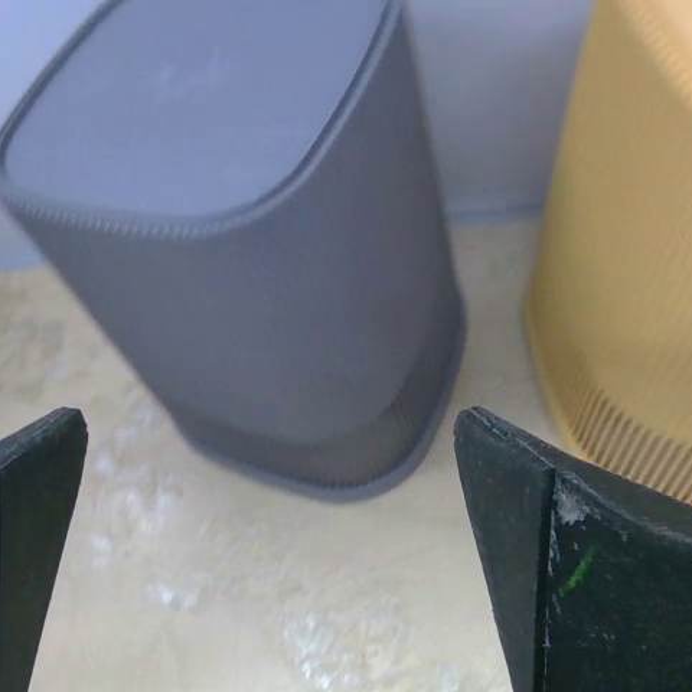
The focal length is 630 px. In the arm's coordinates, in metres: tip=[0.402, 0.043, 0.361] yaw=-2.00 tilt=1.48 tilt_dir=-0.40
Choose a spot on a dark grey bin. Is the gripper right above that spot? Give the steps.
Dark grey bin: at (229, 231)
Where the gripper would land: (418, 643)
Offset right in the picture ≈ -0.033 m
Offset up in the picture ≈ 0.119 m
Picture right, in the arm's axes = (cos(yaw), sin(yaw)) = (cos(-2.00), sin(-2.00)) = (-0.416, -0.909)
Picture up, in the arm's axes = (-sin(yaw), cos(yaw)) = (0.909, -0.416)
Move = offset right × picture right + offset up × picture up = -0.033 × (-0.416, -0.909) + 0.119 × (0.909, -0.416) = (0.122, -0.020) m
Target = tip + move = (0.402, 0.043) + (0.122, -0.020) = (0.524, 0.023) m
Distance to move = √(0.122² + (-0.020)²) = 0.124 m
Lined up (within 0.02 m)? 0.124 ≥ 0.02, so no
